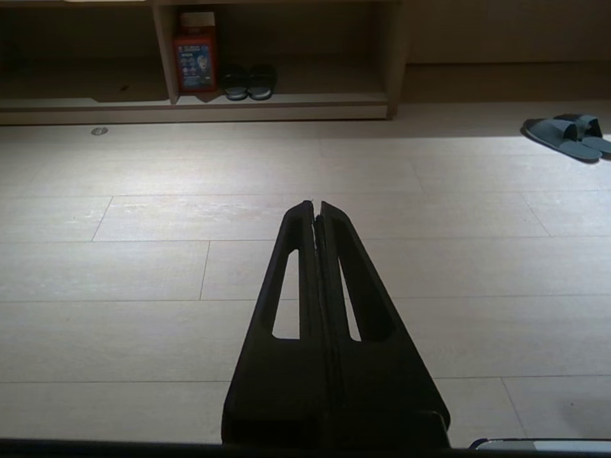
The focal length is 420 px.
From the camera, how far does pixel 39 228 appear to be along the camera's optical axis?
1.09 meters

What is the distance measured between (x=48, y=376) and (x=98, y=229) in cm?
43.1

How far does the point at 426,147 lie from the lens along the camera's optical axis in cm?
143.9

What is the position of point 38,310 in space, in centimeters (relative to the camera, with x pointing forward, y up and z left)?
(88.8, -18.3, 60.4)

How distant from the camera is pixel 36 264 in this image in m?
0.99

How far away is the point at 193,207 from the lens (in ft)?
3.84

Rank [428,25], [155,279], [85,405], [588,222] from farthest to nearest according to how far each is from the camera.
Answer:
[428,25], [588,222], [155,279], [85,405]

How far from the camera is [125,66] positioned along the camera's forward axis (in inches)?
67.92

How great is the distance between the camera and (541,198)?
1.25 m

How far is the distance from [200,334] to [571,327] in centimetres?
78.9

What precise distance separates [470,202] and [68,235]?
3.682 feet

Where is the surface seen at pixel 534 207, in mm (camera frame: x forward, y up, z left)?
(1214, 61, -647)

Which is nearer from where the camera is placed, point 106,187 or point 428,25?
point 106,187

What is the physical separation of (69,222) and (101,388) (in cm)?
54.4

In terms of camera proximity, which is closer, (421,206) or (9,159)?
(421,206)

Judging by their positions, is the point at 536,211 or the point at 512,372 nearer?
the point at 512,372

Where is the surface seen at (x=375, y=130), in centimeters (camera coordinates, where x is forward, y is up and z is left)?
(152.0, 35.8, -25.0)

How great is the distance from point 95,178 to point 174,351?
0.72 meters

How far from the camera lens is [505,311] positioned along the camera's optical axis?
0.94 meters

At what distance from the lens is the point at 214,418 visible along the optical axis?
2.287ft

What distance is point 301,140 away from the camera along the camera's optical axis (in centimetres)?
145.8

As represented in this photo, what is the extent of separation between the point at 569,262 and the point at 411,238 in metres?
0.38

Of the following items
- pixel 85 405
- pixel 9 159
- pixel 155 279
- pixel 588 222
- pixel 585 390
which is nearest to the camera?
pixel 85 405
